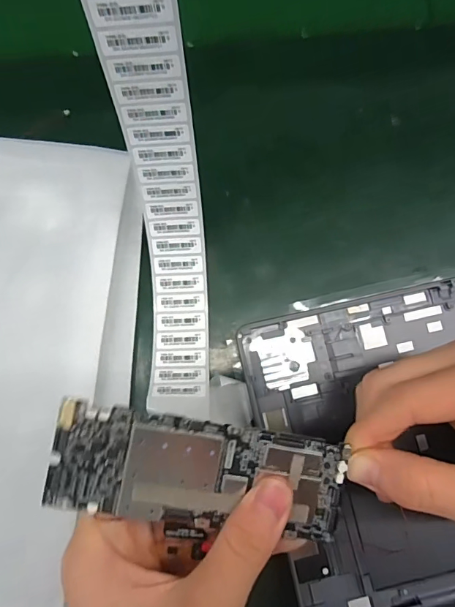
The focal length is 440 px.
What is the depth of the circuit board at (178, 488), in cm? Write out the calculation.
Endpoints: (48, 465), (338, 511)
Physical span ≈ 12.4 cm
Span in pixels = √((338 − 48)² + (511 − 465)²) = 294 px
Depth = focal length × physical span ÷ span in pixels = 440 × 12.4 ÷ 294 = 18.6 cm
